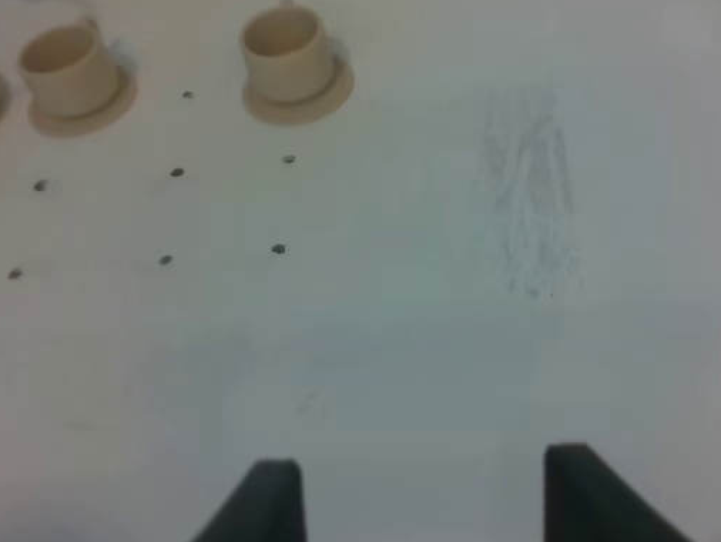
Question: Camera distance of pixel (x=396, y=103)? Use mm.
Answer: ~543 millimetres

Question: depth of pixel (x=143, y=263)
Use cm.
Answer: ~49.3 centimetres

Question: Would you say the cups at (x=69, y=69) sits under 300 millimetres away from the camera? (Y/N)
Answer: N

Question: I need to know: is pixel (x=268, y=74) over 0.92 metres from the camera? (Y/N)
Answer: N

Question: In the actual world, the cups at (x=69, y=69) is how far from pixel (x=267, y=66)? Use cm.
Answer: ~12.7 centimetres

